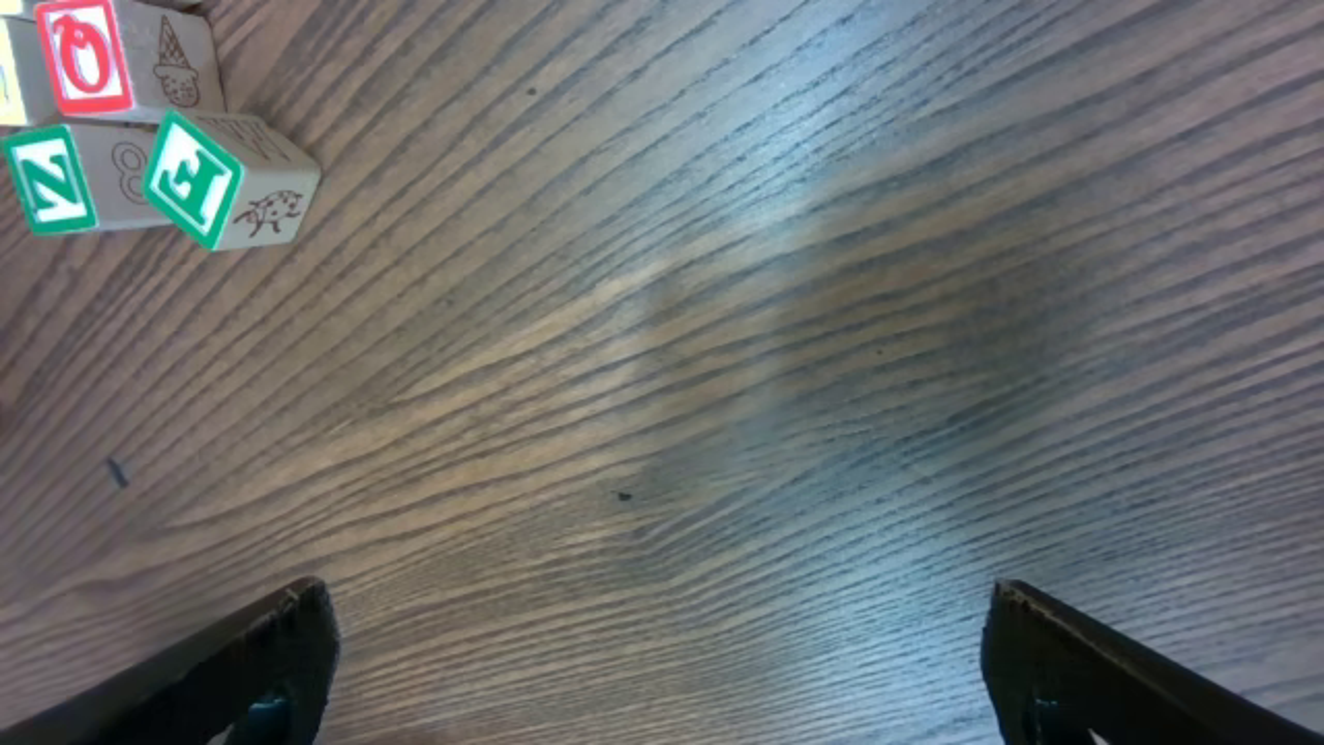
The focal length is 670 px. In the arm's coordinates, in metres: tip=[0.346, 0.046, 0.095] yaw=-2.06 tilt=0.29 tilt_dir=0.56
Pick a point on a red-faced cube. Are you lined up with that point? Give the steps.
Red-faced cube: at (131, 50)
Going straight down, the gripper lands at: (751, 392)
Offset right in the image: about -0.174 m
Offset up in the image: about 0.092 m
Image right, in the arm's axes = (cos(yaw), sin(yaw)) = (cos(-2.06), sin(-2.06)) = (-0.470, -0.883)
Image up, in the arm's axes = (-sin(yaw), cos(yaw)) = (0.883, -0.470)
Move = offset right * image right + offset up * image up = -0.174 * (-0.470, -0.883) + 0.092 * (0.883, -0.470) = (0.163, 0.110) m
New position = tip + move = (0.346, 0.046) + (0.163, 0.110) = (0.509, 0.156) m
Length of the move = sqrt(0.163^2 + 0.110^2) = 0.197 m
Lined up (within 0.02 m)? 0.197 >= 0.02, so no
